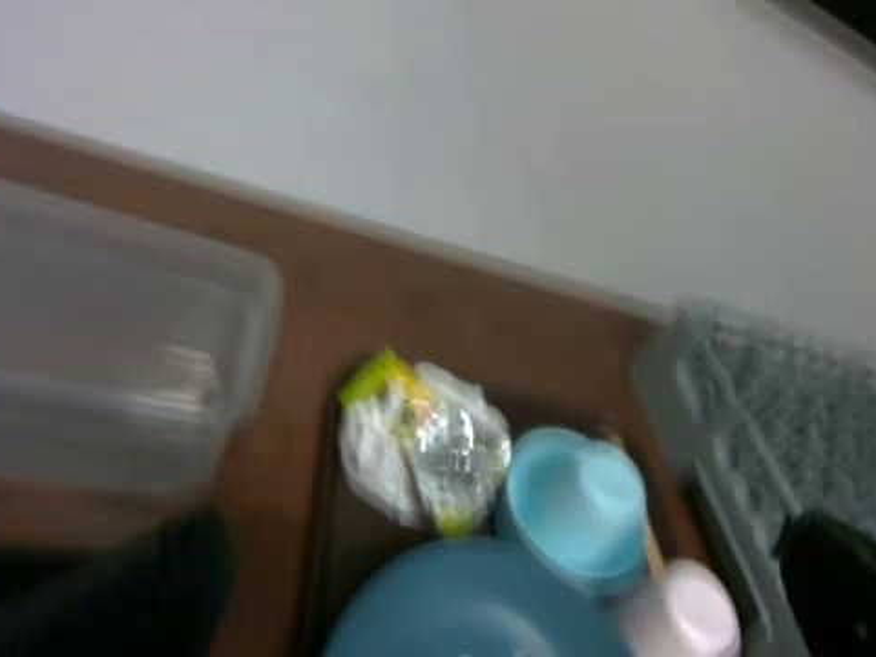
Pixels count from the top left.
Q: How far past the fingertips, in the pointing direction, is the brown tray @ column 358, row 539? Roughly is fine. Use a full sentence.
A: The forward distance from the fingertips along the gripper's axis to the brown tray is 21 centimetres.
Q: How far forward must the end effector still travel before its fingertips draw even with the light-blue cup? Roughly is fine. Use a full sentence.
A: In the pointing direction, the distance still to close between the jaws and the light-blue cup is 24 centimetres.
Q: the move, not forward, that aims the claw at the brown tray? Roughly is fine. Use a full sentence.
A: Pointing the fingers straight at the brown tray calls for a shift of 10 centimetres to the left and 22 centimetres down.
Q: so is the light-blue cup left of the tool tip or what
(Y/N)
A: N
